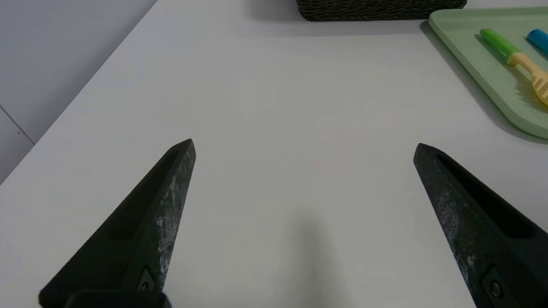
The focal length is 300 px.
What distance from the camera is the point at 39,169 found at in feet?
0.808

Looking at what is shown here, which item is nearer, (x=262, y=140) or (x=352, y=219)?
(x=352, y=219)

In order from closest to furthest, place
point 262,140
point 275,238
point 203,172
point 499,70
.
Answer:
point 275,238
point 203,172
point 262,140
point 499,70

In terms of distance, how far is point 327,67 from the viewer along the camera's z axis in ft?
1.110

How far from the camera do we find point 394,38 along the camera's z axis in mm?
379

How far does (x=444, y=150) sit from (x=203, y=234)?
0.650ft

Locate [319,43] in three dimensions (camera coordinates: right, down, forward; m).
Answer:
(0.059, -0.143, 0.383)

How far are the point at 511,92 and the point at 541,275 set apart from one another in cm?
29.1

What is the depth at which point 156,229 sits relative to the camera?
0.082 meters

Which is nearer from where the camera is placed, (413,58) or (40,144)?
(40,144)

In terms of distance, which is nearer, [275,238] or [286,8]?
[275,238]

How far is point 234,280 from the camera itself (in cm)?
17.2

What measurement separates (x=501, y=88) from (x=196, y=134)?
299mm

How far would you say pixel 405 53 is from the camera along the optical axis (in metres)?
0.351

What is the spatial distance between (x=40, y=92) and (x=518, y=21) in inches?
23.02

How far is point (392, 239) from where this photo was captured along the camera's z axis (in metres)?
0.184

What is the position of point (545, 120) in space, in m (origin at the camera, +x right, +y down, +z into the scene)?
(0.237, -0.029, 0.250)

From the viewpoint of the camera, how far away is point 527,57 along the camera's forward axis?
0.991 feet

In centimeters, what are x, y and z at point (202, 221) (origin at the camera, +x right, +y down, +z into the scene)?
(-4.8, 4.6, 20.2)

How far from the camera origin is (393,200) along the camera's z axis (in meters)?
0.205

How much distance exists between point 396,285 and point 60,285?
16.0 centimetres

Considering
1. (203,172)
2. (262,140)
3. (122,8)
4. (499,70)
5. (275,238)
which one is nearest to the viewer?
(275,238)

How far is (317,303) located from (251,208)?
0.076 m
